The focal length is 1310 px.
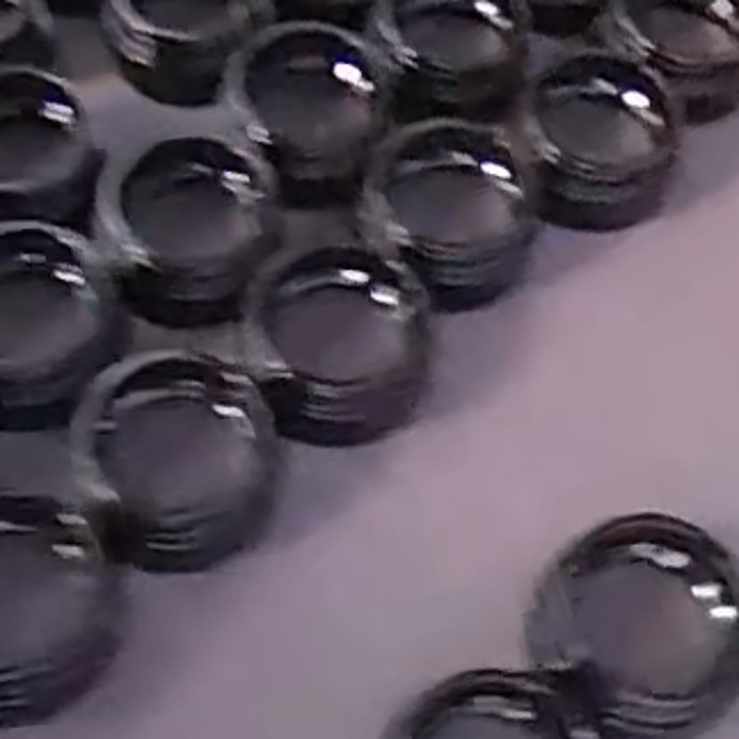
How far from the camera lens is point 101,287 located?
1.483ft

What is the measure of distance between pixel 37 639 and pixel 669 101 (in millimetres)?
315

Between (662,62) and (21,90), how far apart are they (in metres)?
0.255

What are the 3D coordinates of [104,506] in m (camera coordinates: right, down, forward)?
(-0.084, 0.043, 0.412)

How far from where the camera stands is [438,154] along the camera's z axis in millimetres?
498

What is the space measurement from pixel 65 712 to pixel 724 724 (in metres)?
0.200

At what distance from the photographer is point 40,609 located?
0.393 metres

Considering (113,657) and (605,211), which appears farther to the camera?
(605,211)

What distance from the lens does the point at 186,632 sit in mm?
413

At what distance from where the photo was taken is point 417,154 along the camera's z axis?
0.498m

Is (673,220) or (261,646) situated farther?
(673,220)

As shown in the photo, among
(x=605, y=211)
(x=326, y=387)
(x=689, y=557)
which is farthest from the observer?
(x=605, y=211)

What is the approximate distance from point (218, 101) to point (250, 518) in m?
0.189

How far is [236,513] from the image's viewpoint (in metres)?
0.427

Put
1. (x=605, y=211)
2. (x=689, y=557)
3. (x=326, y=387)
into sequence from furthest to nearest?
(x=605, y=211)
(x=326, y=387)
(x=689, y=557)

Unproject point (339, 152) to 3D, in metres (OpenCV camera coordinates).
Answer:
(-0.012, -0.084, 0.506)

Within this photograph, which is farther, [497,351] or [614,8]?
[614,8]

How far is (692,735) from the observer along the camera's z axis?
1.319 feet

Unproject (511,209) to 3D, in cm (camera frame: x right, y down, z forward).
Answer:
(5.4, -6.1, 49.7)

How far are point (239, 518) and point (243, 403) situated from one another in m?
0.037

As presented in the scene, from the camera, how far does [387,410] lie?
451 millimetres

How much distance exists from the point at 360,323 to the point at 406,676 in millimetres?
120

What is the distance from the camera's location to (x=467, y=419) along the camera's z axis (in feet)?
1.492
